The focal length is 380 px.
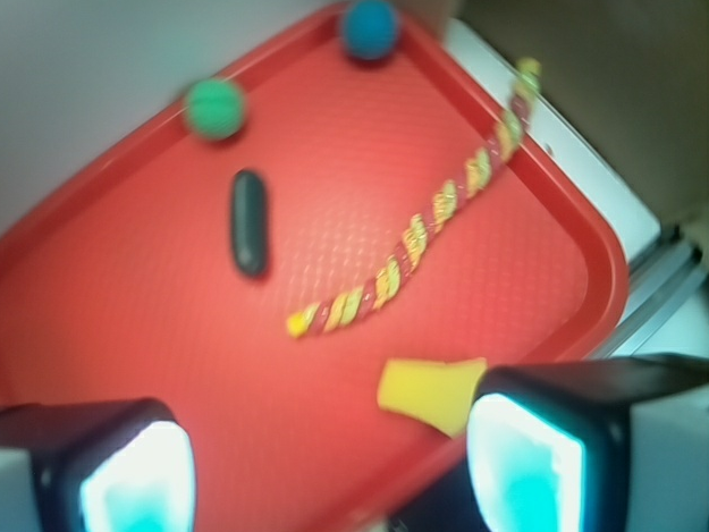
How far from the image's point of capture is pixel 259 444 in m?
0.23

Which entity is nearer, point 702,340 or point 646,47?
point 646,47

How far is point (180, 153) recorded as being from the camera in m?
0.27

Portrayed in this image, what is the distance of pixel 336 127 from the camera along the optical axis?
0.891 feet

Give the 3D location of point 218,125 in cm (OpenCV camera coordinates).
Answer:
(-9.4, -9.7, 25.2)

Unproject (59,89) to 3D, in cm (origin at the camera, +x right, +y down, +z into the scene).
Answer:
(-18.2, -11.0, 20.8)

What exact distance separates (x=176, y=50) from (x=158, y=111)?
0.05m

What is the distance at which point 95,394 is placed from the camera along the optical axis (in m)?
0.24

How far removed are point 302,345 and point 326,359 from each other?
1.8 cm

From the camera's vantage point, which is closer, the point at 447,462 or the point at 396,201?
the point at 447,462

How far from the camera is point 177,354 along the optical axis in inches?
9.49

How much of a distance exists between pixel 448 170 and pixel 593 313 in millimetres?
132

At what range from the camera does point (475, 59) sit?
0.969 ft

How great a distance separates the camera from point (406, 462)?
218 mm

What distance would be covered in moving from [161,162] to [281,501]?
0.817ft

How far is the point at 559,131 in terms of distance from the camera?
0.934 ft

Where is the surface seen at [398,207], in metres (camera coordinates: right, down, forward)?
(0.030, -0.040, 0.259)

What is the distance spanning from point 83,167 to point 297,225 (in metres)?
0.17

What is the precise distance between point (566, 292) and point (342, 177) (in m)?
0.17

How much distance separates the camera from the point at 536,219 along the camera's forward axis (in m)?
0.26
